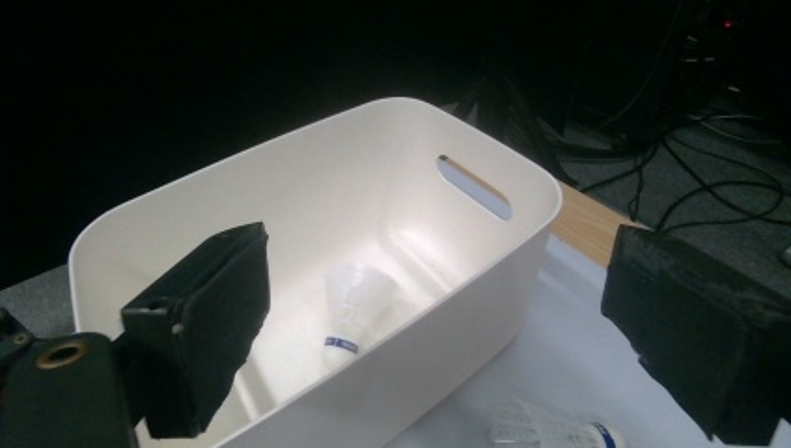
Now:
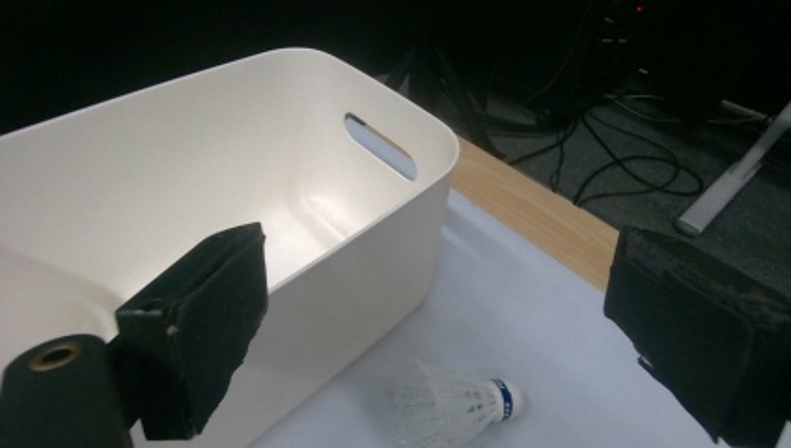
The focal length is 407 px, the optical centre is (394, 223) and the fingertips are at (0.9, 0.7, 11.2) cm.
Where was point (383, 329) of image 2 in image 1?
[478, 365]
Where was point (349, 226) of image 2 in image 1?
[437, 260]
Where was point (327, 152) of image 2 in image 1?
[418, 191]
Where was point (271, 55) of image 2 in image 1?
[372, 105]
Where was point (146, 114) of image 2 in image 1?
[263, 165]
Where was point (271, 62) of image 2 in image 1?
[371, 112]
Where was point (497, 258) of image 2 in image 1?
[589, 297]
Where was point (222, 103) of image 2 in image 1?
[327, 151]
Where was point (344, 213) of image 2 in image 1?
[431, 247]
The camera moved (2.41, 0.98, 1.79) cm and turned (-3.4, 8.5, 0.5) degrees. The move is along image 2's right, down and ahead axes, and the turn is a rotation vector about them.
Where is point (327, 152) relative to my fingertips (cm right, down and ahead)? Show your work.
Same point in image 1: (418, 191)
Lens distortion: small
Corrected for the turn = (418, 191) rotated by (3.4, -8.5, -0.5) degrees = (357, 166)
Disparity in x = 357 − 327 = 30 px
Pixels from centre = 357 − 394 = -37 px
Depth = (focal length × move right − pixels from centre × move ahead) ÷ disparity = (407 × 2.41 − (-37) × 1.79) ÷ 30 = (980.87 − (-66.23)) ÷ 30 = 1047.1 ÷ 30 = 34.9 cm
Right of the camera = (x − centre x) × depth ÷ focal length = (327 − 394) × 34.9 ÷ 407 = -5.7 cm
Down from the camera = (y − centre y) × depth ÷ focal length = (152 − 223) × 34.9 ÷ 407 = -6.1 cm
Offset = (right, down, depth) − fingertips = (-5.7, -6.1, 34.9) − (0.9, 0.7, 11.2) = (-6.6, -6.8, 23.7) cm
Is that point where the fingertips would close? no
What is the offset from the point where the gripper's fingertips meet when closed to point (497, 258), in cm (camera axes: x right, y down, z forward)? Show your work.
Same point in image 1: (589, 297)
Lens distortion: small
Corrected for the turn = (589, 297) rotated by (3.4, -8.5, -0.5) degrees = (518, 267)
Disparity in x = 518 − 497 = 21 px
Pixels from centre = 518 − 394 = 124 px
Depth = (focal length × move right − pixels from centre × move ahead) ÷ disparity = (407 × 2.41 − 124 × 1.79) ÷ 21 = (980.87 − 221.96) ÷ 21 = 758.91 ÷ 21 = 36.1 cm
Right of the camera = (x − centre x) × depth ÷ focal length = (497 − 394) × 36.1 ÷ 407 = 9.1 cm
Down from the camera = (y − centre y) × depth ÷ focal length = (258 − 223) × 36.1 ÷ 407 = 3.1 cm
Offset = (right, down, depth) − fingertips = (9.1, 3.1, 36.1) − (0.9, 0.7, 11.2) = (8.2, 2.4, 24.9) cm
Is that point where the fingertips would close? no
